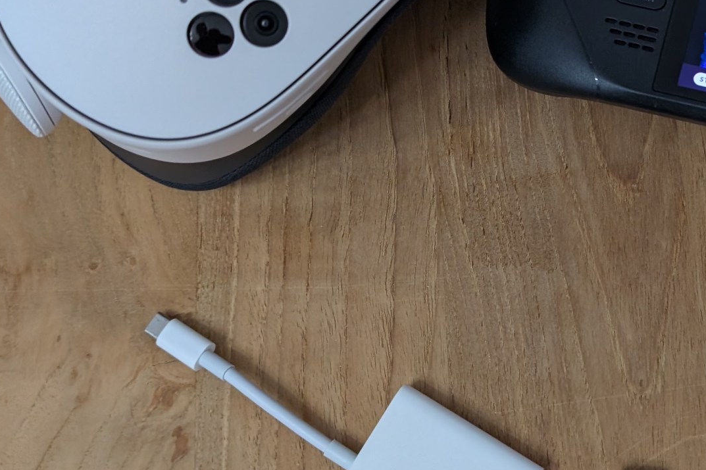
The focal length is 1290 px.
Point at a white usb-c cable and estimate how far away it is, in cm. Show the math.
Position in the image: (239, 382)
Opposite edges: (151, 320), (352, 462)
Size in pixels = sqrt((352 - 151)**2 + (462 - 320)**2) = 246 px
True size ~ 7.3 cm
Depth = focal length * true size / size in pixels = 1290 * 7.3 / 246 = 38.3 cm
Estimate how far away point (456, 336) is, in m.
0.39
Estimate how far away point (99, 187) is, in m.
0.40
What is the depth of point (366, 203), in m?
0.40
